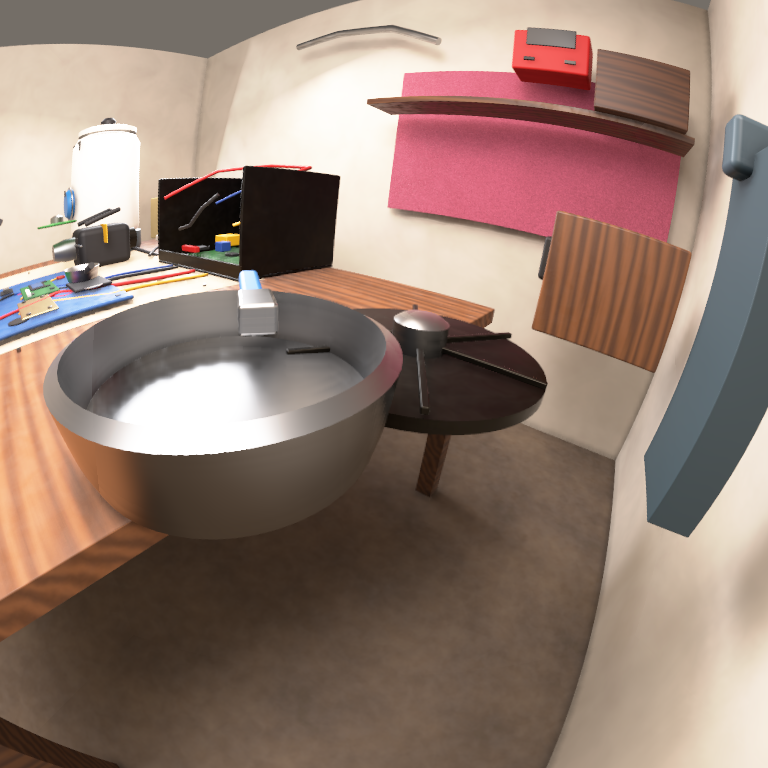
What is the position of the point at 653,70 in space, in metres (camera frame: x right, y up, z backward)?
(1.006, 1.170, -0.760)

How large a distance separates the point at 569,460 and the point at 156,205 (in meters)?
3.209

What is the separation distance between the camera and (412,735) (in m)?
0.636

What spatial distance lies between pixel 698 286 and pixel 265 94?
3.101 meters

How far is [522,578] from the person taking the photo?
44.17 inches

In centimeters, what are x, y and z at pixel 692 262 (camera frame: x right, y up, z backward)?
(141.1, 55.6, -122.1)

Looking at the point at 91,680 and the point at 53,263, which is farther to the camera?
the point at 53,263

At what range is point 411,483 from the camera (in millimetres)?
1534

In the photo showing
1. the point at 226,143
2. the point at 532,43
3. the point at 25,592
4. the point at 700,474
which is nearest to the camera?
the point at 25,592

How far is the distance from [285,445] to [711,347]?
48.6cm

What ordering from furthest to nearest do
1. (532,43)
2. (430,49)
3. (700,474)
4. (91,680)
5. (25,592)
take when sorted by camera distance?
(430,49), (532,43), (91,680), (700,474), (25,592)

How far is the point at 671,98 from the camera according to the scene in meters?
0.776

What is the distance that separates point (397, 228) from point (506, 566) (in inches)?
72.85

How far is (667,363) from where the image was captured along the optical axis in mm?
1348

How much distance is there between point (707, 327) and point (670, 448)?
16.9 centimetres

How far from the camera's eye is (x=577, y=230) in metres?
0.854

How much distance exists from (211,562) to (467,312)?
45.53 inches

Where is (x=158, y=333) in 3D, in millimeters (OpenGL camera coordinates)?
(-363, 81, -519)

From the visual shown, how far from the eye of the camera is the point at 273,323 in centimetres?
52.0

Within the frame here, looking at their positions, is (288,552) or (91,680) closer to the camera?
(91,680)

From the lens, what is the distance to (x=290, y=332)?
1.995 ft

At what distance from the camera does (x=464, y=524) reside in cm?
134.7

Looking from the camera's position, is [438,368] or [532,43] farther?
[532,43]
